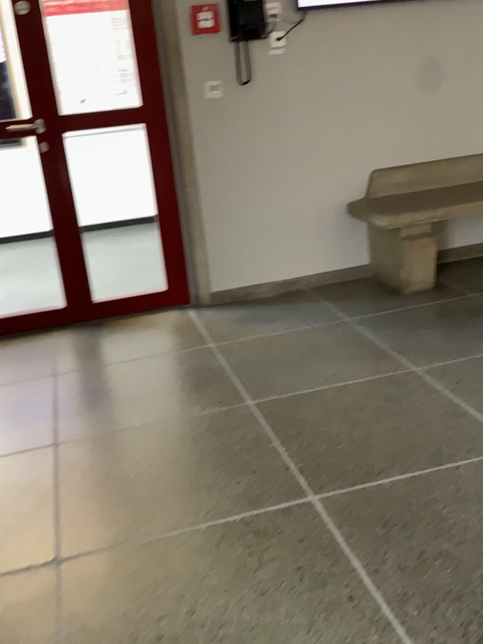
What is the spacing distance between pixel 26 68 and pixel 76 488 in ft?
7.14

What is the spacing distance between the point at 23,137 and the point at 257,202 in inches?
49.9

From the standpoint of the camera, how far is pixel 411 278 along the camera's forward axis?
3.68 m

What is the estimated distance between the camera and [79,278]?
375 centimetres

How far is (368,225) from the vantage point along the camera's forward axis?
3741mm

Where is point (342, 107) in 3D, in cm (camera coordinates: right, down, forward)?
(56, -118, 381)

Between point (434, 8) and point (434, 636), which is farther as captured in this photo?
point (434, 8)

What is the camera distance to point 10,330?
373 cm

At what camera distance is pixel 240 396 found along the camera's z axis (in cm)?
274

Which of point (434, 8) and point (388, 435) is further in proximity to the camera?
point (434, 8)

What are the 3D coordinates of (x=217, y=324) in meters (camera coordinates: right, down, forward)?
(-0.12, 0.01, 3.60)

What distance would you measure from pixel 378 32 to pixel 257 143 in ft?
2.93

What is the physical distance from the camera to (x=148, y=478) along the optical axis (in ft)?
7.35

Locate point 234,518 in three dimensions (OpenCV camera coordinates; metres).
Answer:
(-0.02, 0.55, 2.01)

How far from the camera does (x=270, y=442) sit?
238cm

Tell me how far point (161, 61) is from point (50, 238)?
1.09 meters

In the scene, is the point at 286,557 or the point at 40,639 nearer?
the point at 40,639

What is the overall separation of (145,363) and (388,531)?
5.11ft

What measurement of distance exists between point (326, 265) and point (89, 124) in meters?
1.53

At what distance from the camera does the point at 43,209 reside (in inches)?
143

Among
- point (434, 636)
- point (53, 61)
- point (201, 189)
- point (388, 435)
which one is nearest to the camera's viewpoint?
point (434, 636)

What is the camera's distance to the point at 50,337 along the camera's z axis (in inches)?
143

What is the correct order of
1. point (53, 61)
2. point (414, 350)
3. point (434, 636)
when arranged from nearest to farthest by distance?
point (434, 636), point (414, 350), point (53, 61)
